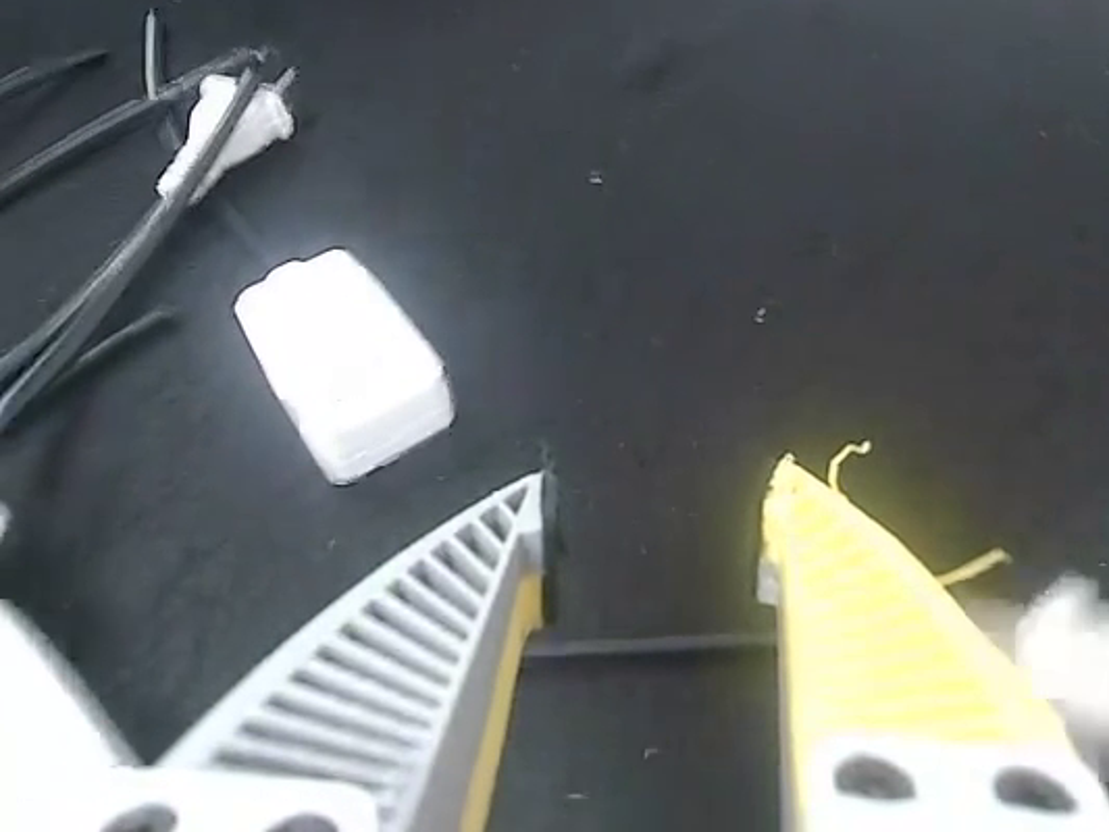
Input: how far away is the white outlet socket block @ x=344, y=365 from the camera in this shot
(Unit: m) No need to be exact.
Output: Somewhere near 0.20 m.
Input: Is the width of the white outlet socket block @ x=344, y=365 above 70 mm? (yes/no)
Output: no
